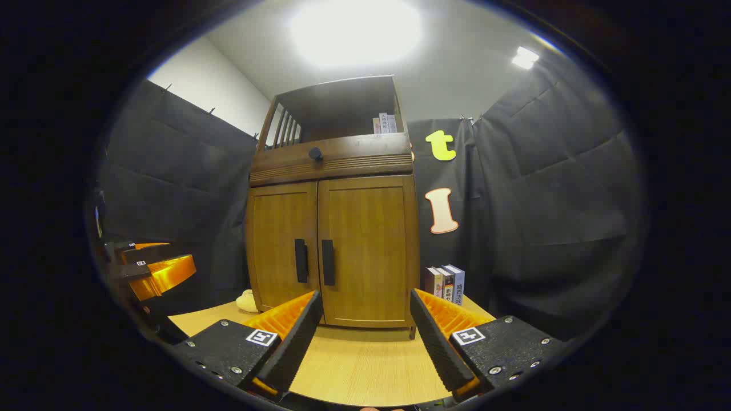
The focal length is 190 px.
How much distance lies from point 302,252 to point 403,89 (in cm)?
200.2

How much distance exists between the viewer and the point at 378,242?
19.27 inches

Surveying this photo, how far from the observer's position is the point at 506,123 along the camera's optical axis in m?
0.775

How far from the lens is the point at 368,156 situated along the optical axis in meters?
0.535

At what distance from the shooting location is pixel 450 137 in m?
1.201

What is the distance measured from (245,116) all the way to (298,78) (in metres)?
0.807

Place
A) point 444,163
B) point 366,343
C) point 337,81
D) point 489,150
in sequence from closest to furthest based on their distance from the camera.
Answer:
point 366,343 < point 337,81 < point 489,150 < point 444,163

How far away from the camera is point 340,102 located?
2.647 ft

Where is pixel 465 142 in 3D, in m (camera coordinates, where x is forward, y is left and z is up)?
(1.119, -0.716, 0.560)

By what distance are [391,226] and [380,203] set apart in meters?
0.078

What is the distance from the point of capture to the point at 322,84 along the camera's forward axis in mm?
660

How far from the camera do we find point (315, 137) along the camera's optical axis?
102.0cm

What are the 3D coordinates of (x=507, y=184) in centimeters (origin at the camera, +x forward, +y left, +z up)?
(79.5, -78.7, 16.4)

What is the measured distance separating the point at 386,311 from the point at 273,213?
0.491 m

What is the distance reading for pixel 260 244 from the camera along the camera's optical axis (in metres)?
0.530

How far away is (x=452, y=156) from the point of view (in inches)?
45.48

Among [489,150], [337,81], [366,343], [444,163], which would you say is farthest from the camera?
[444,163]

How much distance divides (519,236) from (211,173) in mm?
1993

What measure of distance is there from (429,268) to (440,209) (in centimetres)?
50.6

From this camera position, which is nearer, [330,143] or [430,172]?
[330,143]

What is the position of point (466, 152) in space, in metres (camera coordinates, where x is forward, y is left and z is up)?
(1.090, -0.692, 0.454)

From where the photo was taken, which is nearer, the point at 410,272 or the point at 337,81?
the point at 410,272

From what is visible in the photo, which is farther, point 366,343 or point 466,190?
point 466,190
